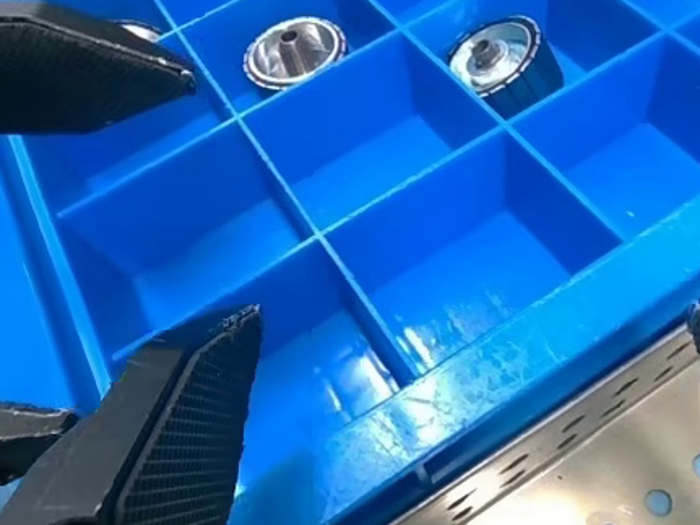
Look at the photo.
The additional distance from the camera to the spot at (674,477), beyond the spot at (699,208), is 3.1 centimeters.
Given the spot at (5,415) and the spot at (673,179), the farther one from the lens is the spot at (673,179).
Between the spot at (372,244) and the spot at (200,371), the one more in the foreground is the spot at (200,371).
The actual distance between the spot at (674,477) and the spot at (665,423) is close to 1.4 centimeters.
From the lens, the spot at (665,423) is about 16.4 centimeters away.
